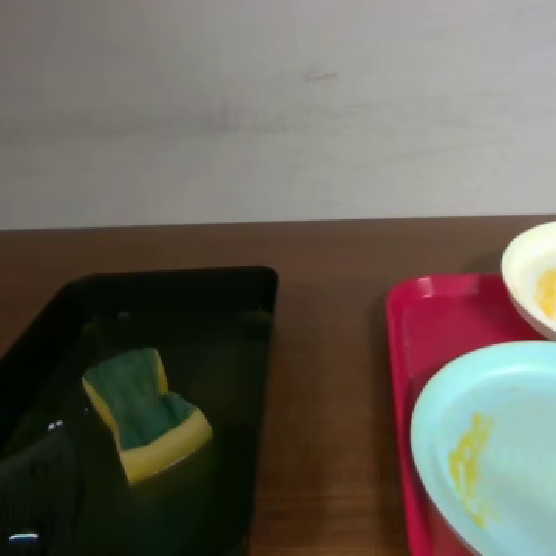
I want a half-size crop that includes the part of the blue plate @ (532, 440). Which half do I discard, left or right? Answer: left
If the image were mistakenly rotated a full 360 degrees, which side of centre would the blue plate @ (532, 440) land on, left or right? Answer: right
